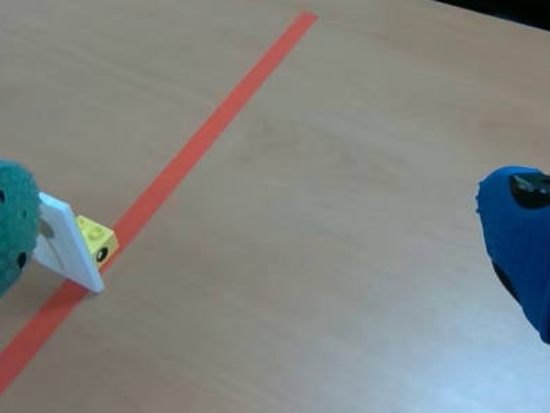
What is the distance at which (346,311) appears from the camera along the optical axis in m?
0.369

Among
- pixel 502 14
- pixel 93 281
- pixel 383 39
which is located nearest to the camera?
pixel 93 281

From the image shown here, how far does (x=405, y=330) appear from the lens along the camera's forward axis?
1.178 feet

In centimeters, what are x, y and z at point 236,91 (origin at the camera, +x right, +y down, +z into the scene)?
(-3.5, -10.9, 50.9)

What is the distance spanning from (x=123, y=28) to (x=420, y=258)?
1.299 feet

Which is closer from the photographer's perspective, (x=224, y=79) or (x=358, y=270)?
(x=358, y=270)

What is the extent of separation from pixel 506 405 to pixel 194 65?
0.400 metres

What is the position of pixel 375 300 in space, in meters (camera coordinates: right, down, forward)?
(0.069, 0.064, 0.373)

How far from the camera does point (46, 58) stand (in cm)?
54.5

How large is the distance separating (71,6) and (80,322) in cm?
39.4

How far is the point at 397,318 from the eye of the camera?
364 mm

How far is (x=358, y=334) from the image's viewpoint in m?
0.358

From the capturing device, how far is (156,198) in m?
0.431

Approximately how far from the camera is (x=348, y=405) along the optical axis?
0.330 m

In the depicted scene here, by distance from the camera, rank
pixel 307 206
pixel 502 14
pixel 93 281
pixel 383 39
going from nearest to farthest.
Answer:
1. pixel 93 281
2. pixel 307 206
3. pixel 383 39
4. pixel 502 14

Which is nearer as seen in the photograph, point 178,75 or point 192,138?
point 192,138

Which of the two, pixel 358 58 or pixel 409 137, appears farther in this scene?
pixel 358 58

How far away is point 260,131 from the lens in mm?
475

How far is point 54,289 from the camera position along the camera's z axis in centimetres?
38.3

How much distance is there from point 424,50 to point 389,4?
9.1cm

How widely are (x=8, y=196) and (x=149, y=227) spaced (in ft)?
1.033

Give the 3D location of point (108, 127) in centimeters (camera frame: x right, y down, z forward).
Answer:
(-14.6, -7.0, 48.1)

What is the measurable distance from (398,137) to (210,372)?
0.254 meters
